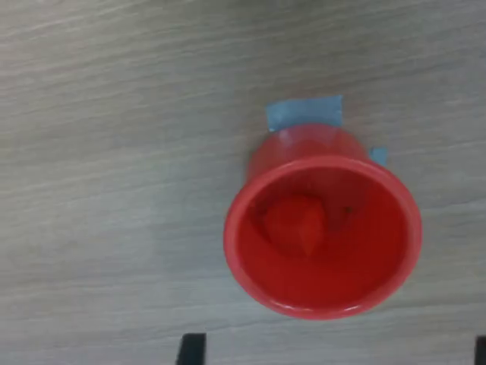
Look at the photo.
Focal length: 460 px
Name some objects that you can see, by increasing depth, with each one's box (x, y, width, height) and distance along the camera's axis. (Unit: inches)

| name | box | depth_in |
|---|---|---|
| blue tape | [266, 95, 76, 37] | 10.8 |
| red cup | [224, 124, 197, 195] | 11.0 |
| blue tape | [369, 148, 19, 19] | 11.1 |

